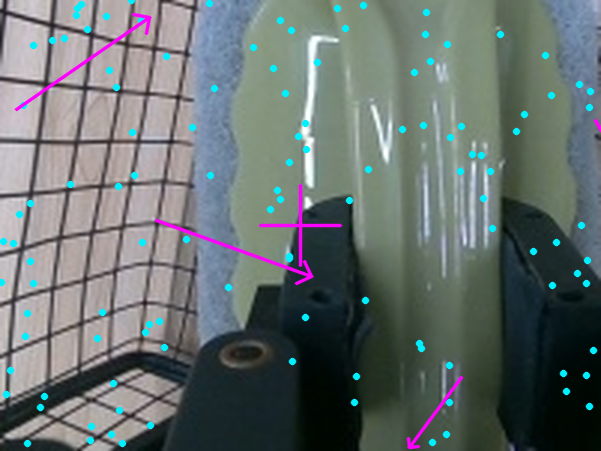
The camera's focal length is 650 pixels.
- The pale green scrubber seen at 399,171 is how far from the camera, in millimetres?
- 84 millimetres
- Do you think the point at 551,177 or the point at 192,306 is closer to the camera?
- The point at 551,177
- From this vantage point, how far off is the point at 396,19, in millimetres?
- 85 millimetres
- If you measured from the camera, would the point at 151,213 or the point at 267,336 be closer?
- The point at 267,336
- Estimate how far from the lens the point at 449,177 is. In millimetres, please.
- 84 millimetres
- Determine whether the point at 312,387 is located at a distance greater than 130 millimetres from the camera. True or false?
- False
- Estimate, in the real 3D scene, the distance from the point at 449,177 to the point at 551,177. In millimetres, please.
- 27 millimetres
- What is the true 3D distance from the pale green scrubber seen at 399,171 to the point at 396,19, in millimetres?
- 20 millimetres
